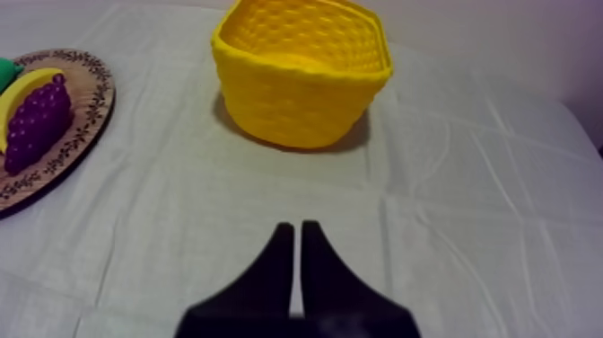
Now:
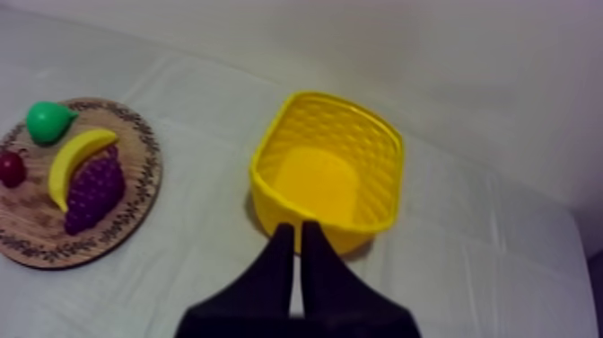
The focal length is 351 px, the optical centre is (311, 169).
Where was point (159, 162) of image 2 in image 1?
[111, 86]
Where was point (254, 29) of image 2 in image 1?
out of view
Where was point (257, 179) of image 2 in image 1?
[220, 45]
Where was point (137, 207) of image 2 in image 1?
[87, 129]
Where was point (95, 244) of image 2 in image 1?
[39, 177]
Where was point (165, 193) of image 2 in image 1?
[120, 114]
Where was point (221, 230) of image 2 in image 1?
[188, 138]
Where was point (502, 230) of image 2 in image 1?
[505, 117]
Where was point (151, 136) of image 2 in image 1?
[101, 66]
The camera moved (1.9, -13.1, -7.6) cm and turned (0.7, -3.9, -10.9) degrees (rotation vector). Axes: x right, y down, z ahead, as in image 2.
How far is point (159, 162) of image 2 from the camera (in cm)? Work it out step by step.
Match in image 1: (111, 86)
Lens distortion: too large to triangulate
Depth by eye ≈ 46.6 cm
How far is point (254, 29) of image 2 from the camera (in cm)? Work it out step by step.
Match in image 1: out of view, so can't triangulate
Depth by eye ≈ 61.2 cm
